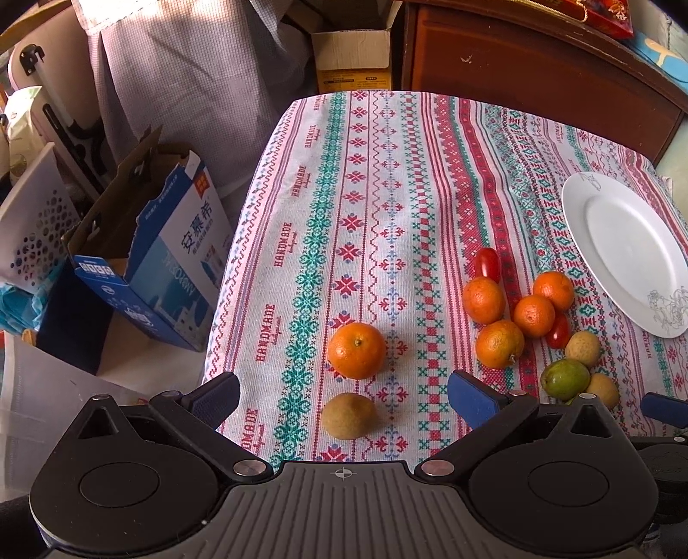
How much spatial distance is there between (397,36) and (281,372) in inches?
20.77

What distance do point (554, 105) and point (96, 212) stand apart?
62.9cm

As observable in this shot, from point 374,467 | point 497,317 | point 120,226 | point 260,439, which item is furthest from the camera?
point 120,226

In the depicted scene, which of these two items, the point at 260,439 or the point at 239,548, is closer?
the point at 239,548

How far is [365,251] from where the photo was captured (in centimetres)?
23.4

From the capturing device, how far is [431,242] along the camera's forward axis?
0.773 feet

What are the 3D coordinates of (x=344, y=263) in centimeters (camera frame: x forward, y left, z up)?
(22.9, 0.1, 2.4)

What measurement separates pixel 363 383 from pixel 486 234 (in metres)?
0.158

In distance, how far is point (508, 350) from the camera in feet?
0.551

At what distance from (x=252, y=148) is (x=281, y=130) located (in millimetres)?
200

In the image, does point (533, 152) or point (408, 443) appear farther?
point (533, 152)

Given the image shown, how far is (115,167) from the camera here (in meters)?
0.505

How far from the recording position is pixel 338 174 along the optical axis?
275 mm

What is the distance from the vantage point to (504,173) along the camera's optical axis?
275 millimetres

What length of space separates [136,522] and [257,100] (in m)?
0.516

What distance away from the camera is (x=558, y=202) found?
26.1 cm

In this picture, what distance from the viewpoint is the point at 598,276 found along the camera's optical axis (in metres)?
0.204

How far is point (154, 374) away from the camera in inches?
20.20

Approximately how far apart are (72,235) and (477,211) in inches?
17.94

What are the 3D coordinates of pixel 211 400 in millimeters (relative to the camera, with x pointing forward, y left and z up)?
(101, 46, -36)

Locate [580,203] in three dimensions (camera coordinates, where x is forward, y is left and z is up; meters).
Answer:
(0.249, -0.236, 0.094)

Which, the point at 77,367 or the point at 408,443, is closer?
the point at 408,443

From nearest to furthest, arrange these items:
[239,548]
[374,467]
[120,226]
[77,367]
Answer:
[239,548] < [374,467] < [120,226] < [77,367]
